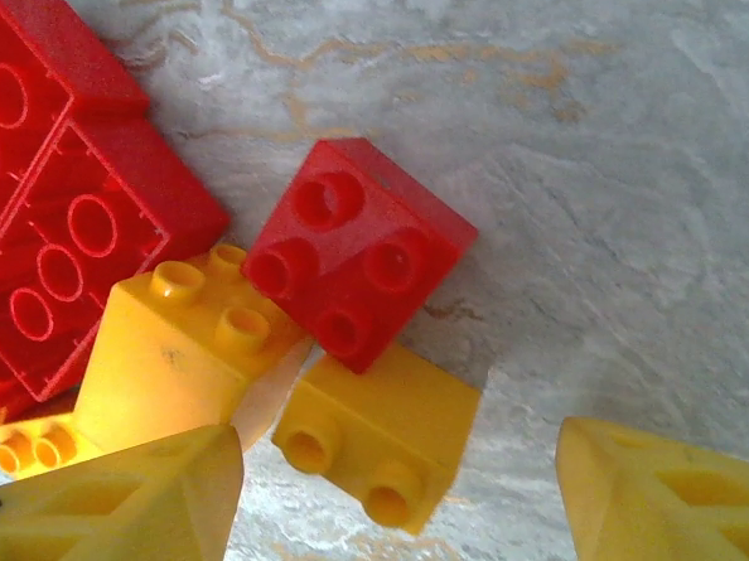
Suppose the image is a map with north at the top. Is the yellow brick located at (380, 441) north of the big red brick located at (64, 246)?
no
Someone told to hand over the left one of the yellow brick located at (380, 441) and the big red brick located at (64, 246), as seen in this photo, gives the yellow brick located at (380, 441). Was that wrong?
yes
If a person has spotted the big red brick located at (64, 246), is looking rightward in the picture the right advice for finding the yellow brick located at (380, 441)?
yes
